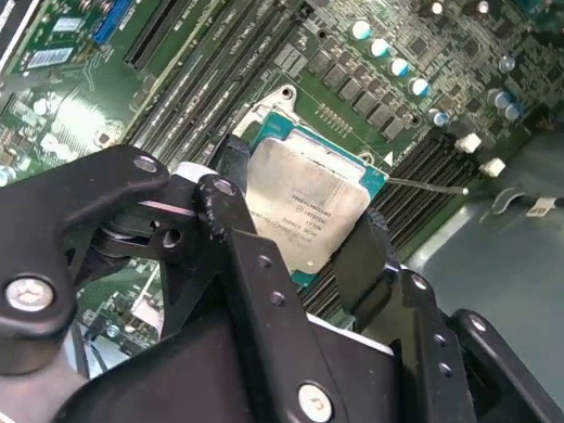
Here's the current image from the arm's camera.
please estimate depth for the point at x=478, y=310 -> About 20.1cm
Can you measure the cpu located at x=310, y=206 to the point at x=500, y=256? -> About 12.3cm
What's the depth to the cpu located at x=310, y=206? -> About 14.3cm
